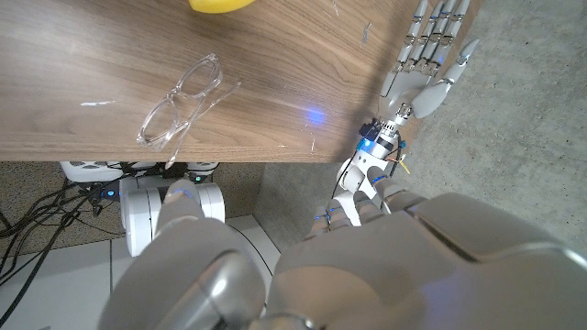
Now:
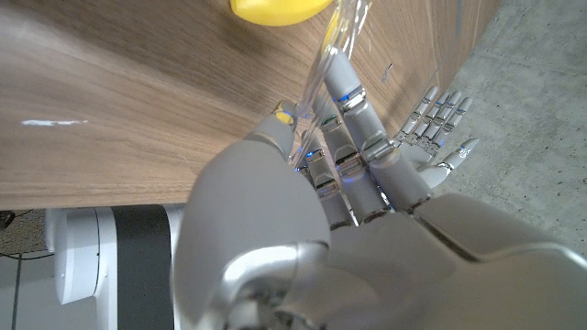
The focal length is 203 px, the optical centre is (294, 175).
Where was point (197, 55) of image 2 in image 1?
[176, 46]
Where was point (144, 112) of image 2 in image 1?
[148, 92]
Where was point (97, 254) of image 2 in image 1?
[149, 219]
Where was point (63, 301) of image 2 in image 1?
[132, 253]
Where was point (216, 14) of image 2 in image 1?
[183, 13]
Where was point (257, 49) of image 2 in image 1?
[222, 34]
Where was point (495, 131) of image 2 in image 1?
[525, 73]
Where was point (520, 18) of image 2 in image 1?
out of view
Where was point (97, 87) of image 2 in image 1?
[116, 77]
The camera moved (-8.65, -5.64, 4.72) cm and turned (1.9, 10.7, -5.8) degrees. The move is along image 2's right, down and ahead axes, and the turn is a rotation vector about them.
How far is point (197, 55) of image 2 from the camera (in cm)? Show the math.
Match in image 1: (176, 46)
Lens distortion: small, but non-square pixels can throw off triangulation
Estimated depth ≈ 16.8 cm
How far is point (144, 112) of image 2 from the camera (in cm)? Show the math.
Match in image 1: (148, 92)
Lens distortion: small, but non-square pixels can throw off triangulation
Estimated depth ≈ 16.3 cm
